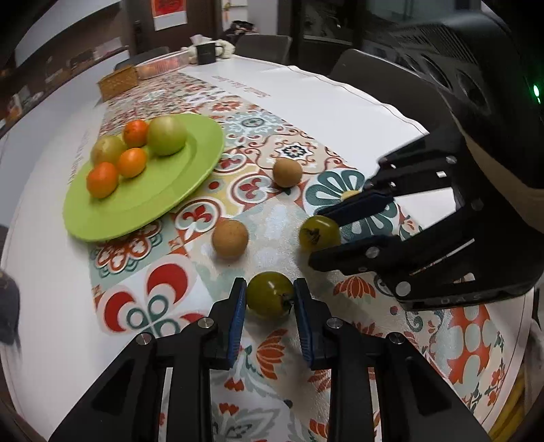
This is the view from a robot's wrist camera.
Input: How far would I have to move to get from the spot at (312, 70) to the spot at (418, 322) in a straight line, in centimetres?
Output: The distance is about 235.8 centimetres.
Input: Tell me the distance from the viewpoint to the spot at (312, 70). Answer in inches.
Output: The spot at (312, 70) sits about 65.8 inches away.
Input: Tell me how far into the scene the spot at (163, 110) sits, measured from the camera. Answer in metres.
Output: It's 0.323 metres away.
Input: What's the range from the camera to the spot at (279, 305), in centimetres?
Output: It's 10.9 centimetres away.
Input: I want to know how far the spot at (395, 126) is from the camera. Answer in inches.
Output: It's about 11.8 inches away.
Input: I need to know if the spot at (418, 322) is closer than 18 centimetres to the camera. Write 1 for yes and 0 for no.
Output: 1
